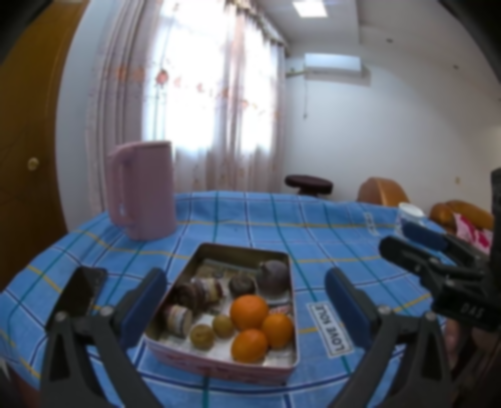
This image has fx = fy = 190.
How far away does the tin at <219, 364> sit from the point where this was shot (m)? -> 0.127 m
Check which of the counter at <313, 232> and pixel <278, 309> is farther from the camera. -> the counter at <313, 232>
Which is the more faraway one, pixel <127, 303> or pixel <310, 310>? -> pixel <310, 310>
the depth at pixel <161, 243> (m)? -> 0.382 m
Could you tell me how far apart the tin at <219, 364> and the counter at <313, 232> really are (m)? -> 0.406 m
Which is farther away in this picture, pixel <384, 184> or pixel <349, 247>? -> pixel <384, 184>
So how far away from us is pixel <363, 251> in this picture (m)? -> 0.390 m
